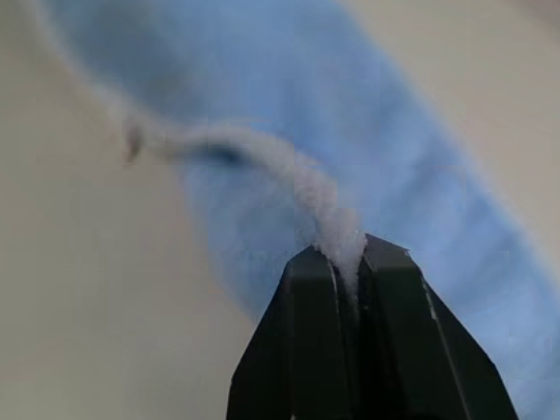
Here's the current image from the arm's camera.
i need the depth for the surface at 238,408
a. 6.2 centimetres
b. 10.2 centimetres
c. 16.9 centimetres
a.
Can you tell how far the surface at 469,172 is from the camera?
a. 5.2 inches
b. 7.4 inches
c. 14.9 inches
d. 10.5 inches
d.
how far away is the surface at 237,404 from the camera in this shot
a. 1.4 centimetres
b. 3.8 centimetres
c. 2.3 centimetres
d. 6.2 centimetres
d.
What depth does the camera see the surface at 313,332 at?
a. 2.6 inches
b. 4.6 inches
a.
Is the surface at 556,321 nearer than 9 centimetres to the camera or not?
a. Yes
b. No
b.
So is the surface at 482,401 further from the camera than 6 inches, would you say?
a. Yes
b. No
b.
